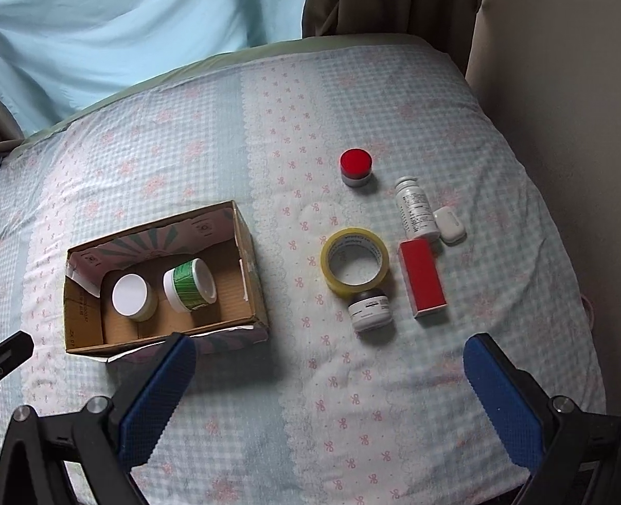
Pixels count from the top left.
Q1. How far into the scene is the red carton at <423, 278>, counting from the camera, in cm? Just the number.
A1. 41.7

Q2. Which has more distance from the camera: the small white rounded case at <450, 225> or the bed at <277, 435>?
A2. small white rounded case

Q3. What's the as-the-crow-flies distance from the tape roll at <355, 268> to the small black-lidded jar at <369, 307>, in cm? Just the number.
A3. 8.7

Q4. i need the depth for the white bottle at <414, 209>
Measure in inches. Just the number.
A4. 17.7

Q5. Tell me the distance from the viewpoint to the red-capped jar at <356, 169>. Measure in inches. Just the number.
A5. 19.5

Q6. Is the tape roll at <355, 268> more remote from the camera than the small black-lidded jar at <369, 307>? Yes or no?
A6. Yes.

